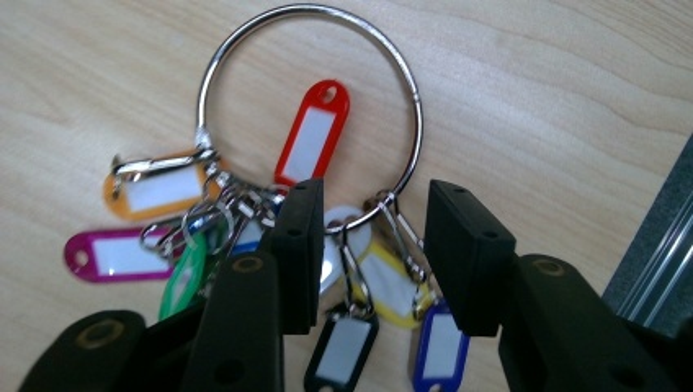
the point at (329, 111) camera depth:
13.1 centimetres
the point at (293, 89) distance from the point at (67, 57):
8.7 centimetres
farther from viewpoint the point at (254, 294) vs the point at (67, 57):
the point at (67, 57)
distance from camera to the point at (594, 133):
14.4 centimetres
